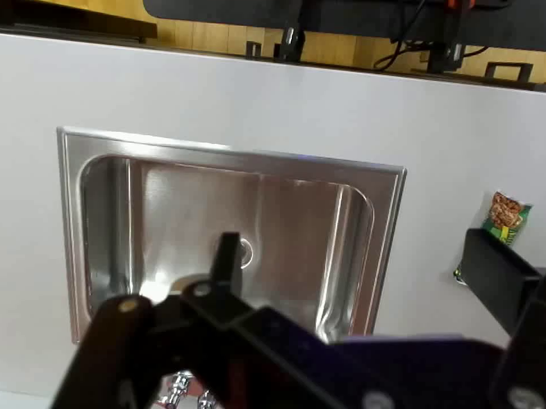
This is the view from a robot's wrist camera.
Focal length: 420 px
Along the viewing direction, how far away is the sink located at column 225, row 159? Report lengths in inches. Just the number. Answer: 22
Find the distance between the spot at pixel column 181, row 101 and the camera. Report lengths in inches. Just the number. Answer: 22
What's the depth of the spot at pixel column 184, row 127 in this frame? Report lengths in inches. Just the number. Answer: 22
By what amount is the spot at pixel column 209, row 201 deeper than the spot at pixel column 282, row 68? Report lengths in inches. Just the number. Answer: 6
Estimate depth: the spot at pixel column 426, row 80. Report lengths in inches. Just the number. Answer: 20
